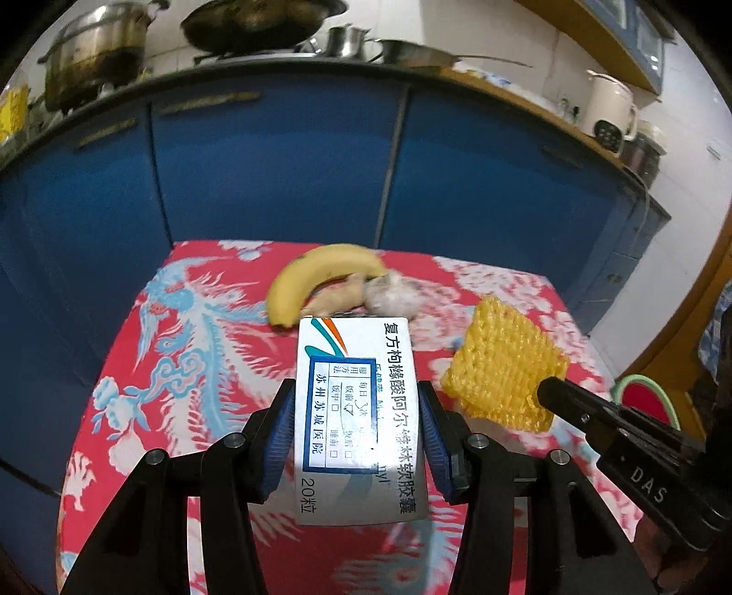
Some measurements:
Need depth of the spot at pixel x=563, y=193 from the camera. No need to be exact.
Depth: 49 centimetres.
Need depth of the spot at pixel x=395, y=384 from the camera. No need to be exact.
Depth: 11 centimetres.
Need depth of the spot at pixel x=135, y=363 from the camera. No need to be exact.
Depth: 20 centimetres.
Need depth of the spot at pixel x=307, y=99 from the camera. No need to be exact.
Depth: 31 centimetres.
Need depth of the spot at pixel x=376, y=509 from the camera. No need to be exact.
Depth: 9 centimetres.
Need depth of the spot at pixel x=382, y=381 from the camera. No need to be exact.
Depth: 11 centimetres.
